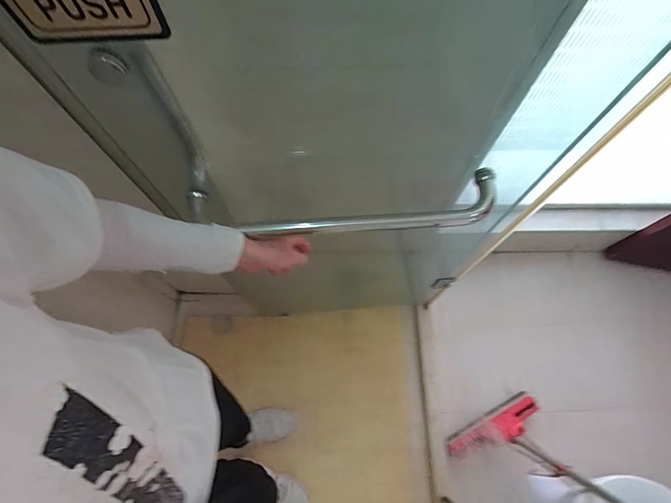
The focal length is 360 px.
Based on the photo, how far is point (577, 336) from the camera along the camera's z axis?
1140 mm

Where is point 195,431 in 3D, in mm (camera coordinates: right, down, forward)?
(-146, 188, 377)

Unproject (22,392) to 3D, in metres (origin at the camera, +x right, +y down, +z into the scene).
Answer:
(-0.146, 0.066, 0.168)

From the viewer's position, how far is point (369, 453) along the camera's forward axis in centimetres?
108.9

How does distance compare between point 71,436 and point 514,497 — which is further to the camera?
point 514,497

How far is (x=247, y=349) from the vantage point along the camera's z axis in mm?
1219

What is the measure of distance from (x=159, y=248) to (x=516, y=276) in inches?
47.87

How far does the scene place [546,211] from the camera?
1188 millimetres

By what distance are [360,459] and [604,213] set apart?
1098 millimetres

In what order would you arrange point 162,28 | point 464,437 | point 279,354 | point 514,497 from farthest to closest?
point 279,354
point 464,437
point 514,497
point 162,28

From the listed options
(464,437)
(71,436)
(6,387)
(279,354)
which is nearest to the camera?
(6,387)

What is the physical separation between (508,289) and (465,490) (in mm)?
652

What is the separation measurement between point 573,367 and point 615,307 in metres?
0.22

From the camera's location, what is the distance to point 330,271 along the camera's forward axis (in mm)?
1277

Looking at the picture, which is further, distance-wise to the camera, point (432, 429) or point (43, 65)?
point (432, 429)

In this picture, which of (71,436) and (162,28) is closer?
(71,436)

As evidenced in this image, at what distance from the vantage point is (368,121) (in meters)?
0.74

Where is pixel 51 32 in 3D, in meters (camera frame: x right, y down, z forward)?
(-0.214, -0.165, 0.272)

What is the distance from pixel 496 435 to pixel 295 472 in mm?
601

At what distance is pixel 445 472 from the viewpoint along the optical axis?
1.03 meters

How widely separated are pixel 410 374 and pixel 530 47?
3.113 ft

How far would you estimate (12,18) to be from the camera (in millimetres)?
260

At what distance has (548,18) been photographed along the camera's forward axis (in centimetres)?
50.2
